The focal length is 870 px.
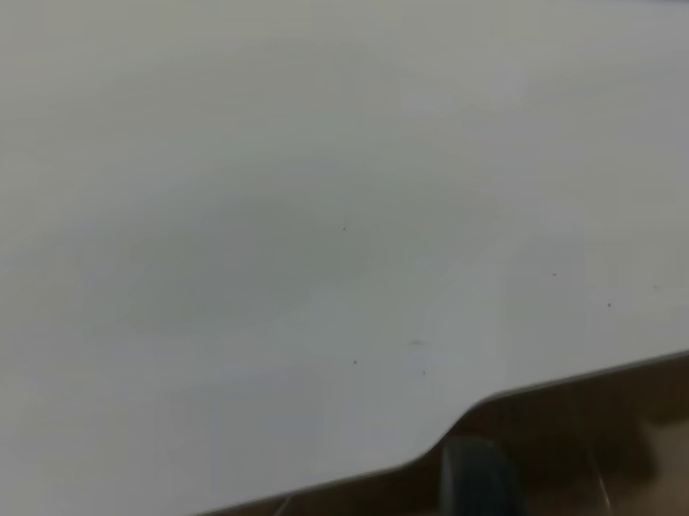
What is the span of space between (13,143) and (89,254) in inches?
3.27

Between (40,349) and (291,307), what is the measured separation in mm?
137

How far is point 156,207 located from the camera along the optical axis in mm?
496

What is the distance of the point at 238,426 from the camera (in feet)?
1.500

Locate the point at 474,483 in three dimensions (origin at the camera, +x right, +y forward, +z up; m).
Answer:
(0.016, 0.109, -0.028)

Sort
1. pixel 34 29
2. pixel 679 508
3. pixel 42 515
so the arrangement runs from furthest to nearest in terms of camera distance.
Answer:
pixel 679 508
pixel 34 29
pixel 42 515

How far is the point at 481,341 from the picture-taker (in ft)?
1.558

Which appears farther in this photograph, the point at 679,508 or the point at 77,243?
the point at 679,508

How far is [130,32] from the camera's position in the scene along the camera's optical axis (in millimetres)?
532

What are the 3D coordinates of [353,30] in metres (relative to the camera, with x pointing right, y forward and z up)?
(0.005, 0.535, 0.137)

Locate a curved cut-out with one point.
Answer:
[454, 429]

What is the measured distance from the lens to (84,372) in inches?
18.29

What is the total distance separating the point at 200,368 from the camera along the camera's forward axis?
0.467 m

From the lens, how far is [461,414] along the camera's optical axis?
46.2 cm

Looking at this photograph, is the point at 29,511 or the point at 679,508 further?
the point at 679,508

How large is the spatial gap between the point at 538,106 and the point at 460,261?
10.7cm

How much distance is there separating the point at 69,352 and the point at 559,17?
34.7 cm

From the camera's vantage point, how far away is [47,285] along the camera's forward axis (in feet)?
1.574
